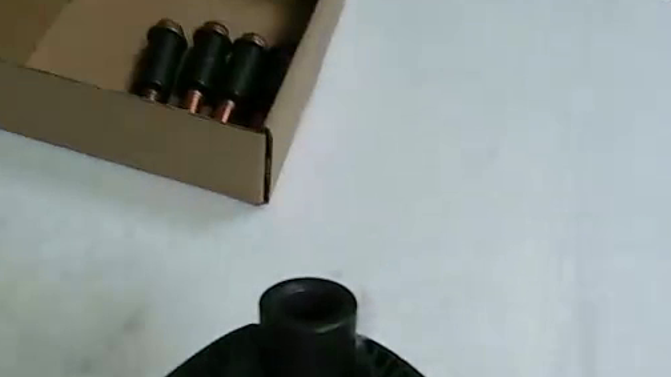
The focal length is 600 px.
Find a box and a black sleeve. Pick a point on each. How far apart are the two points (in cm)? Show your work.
Box: at (91, 140), depth ≈ 30.0 cm
Black sleeve: at (309, 341), depth ≈ 12.3 cm
Offset across the image ≈ 13.7 cm
Depth offset = 30.0 - 12.3 = 17.7 cm
Distance = √(offset across the image² + depth offset²) = √(13.7² + 17.7²) = 22.4 cm
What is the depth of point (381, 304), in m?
0.290
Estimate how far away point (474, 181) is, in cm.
33.7
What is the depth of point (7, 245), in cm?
28.1
